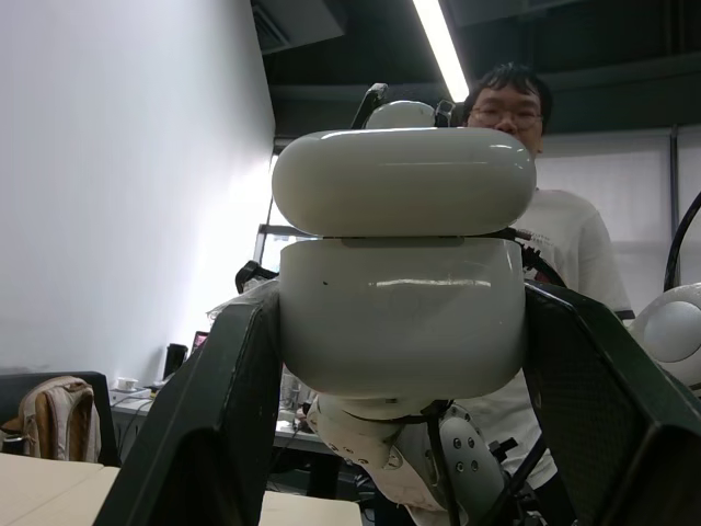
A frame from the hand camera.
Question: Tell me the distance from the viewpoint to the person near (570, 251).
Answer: 91.7 cm

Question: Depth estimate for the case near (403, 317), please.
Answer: 8.7 cm

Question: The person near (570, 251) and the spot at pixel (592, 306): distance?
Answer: 94.9 cm

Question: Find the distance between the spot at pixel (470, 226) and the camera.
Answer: 8.7 cm

